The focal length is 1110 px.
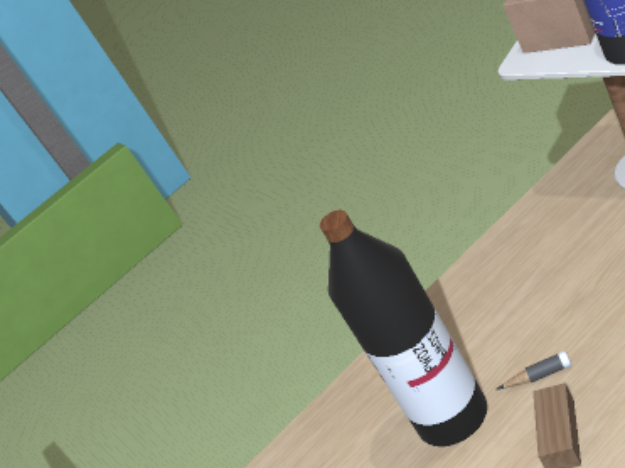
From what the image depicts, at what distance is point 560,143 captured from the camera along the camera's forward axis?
2722mm

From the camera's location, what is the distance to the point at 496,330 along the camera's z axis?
4.368 ft

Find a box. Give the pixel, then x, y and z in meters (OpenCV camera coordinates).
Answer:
(548, 10), at (0.279, -0.264, 1.295)

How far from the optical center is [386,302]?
1.11 m

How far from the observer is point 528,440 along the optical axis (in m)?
1.19

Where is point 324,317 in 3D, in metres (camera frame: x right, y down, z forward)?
(0.028, 0.198, 2.651)

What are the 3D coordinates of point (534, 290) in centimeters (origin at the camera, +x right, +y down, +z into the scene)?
(27.3, 7.0, 135.1)

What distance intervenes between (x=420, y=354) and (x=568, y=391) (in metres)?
0.17

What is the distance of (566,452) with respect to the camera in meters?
1.12

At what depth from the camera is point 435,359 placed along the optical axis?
116.4cm

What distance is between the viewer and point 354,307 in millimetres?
1110

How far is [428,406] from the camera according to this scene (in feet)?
3.92
